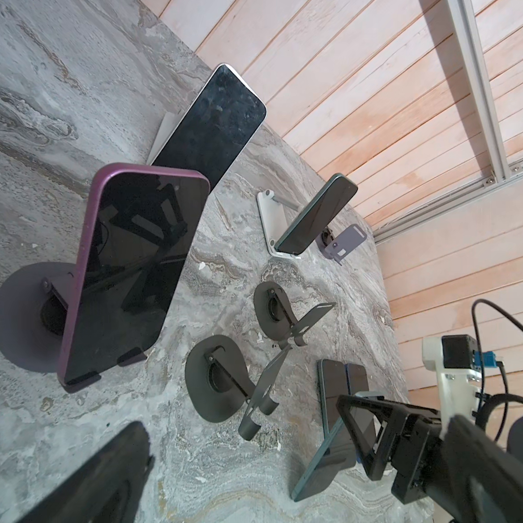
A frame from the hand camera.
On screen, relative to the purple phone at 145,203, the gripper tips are lower.
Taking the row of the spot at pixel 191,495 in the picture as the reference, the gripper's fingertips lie above it.
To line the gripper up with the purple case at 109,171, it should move 86 mm to the left and 60 mm up.
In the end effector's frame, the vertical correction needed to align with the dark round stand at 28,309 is 42 mm down.
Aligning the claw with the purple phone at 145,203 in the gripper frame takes 80 mm to the left and 41 mm up.
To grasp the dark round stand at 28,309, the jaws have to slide left.
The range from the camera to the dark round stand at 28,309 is 225 mm.
